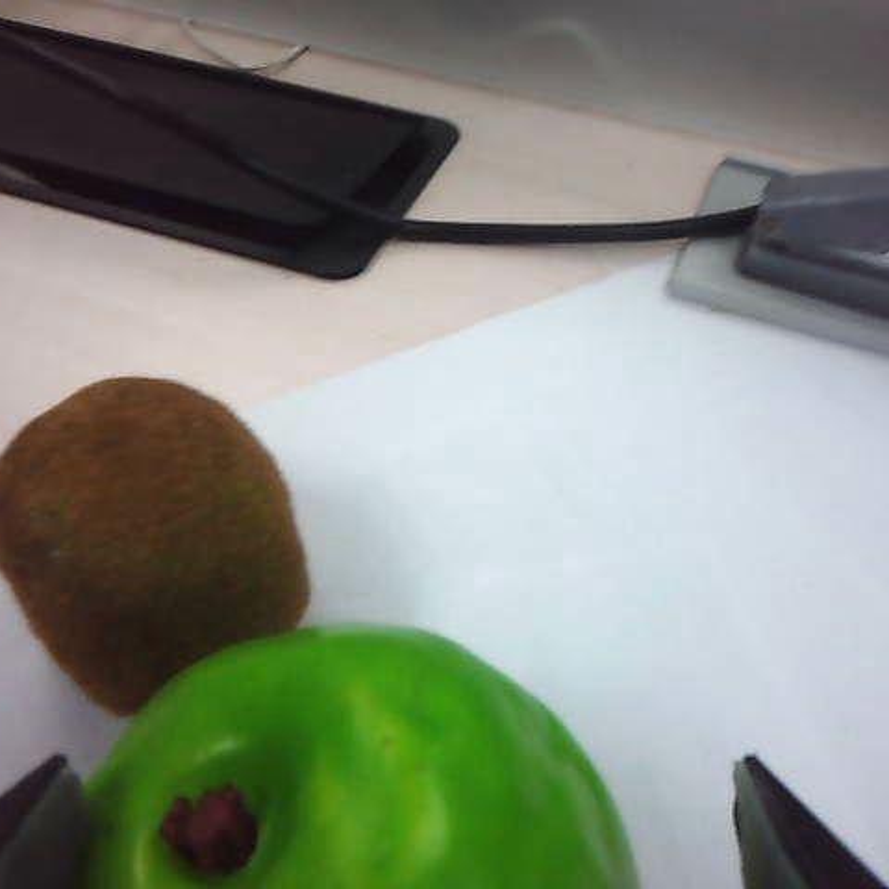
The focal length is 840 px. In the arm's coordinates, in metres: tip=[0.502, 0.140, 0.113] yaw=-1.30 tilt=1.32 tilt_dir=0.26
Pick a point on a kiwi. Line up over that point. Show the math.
Kiwi: pixel (147, 545)
Spot straight below the gripper: (406, 778)
Gap right in the image: about -0.050 m
Gap up in the image: about 0.050 m
Image right, in the arm's axes = (cos(yaw), sin(yaw)) = (cos(-1.30), sin(-1.30)) = (0.267, -0.964)
Image up, in the arm's axes = (-sin(yaw), cos(yaw)) = (0.964, 0.267)
Move = gap right * image right + gap up * image up = -0.050 * (0.267, -0.964) + 0.050 * (0.964, 0.267) = (0.035, 0.062) m
New position = tip + move = (0.502, 0.140) + (0.035, 0.062) = (0.537, 0.202) m
Length of the move = sqrt(0.035^2 + 0.062^2) = 0.071 m
Lined up already (within 0.02 m)? 0.071 >= 0.02, so no
